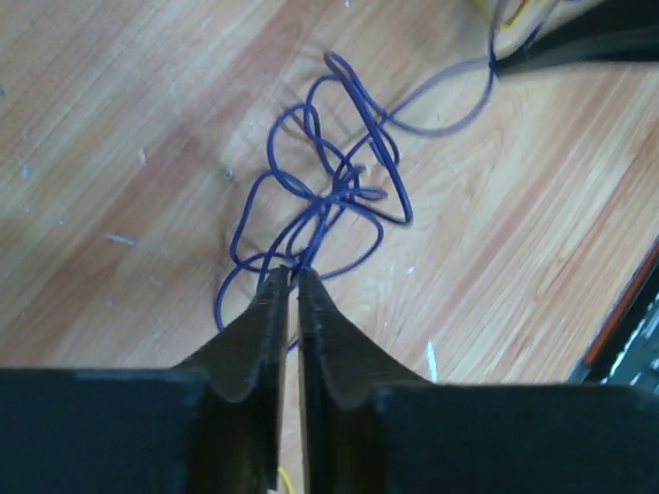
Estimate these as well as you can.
the small white scrap at (433,358) side relative to gripper (left/right) ... right
end effector approach distance the small white scrap at (433,358) ... 15 millimetres
